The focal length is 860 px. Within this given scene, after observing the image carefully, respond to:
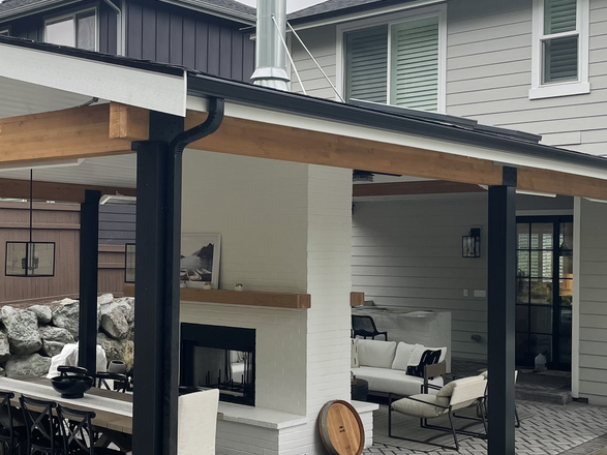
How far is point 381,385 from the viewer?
32.2 ft

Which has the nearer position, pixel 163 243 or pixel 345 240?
pixel 163 243

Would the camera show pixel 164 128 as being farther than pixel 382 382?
No

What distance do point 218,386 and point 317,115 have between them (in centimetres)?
446

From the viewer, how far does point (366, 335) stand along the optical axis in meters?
12.5

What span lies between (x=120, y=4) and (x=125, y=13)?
209mm

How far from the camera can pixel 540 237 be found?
13.0m

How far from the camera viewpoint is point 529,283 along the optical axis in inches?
519

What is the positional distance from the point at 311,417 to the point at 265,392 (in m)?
0.50

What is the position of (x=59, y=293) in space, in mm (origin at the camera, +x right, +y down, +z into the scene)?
(-4189, 1127, 14361)

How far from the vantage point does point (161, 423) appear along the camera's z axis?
435cm

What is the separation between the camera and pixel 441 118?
30.7 feet

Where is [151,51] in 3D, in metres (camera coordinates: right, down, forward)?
(-3.03, -3.51, 16.93)

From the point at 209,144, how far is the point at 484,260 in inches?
359

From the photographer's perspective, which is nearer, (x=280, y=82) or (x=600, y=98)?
(x=280, y=82)

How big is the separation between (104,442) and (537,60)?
7733 mm

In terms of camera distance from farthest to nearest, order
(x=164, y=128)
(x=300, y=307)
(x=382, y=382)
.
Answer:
(x=382, y=382), (x=300, y=307), (x=164, y=128)

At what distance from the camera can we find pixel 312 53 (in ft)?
44.3

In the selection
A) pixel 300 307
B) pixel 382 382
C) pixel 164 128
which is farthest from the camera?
pixel 382 382

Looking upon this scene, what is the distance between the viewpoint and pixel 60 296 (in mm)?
14385

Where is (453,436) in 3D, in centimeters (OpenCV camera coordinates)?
(151, 214, 903)

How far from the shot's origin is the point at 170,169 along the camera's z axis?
4.35m

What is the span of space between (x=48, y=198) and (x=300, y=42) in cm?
510
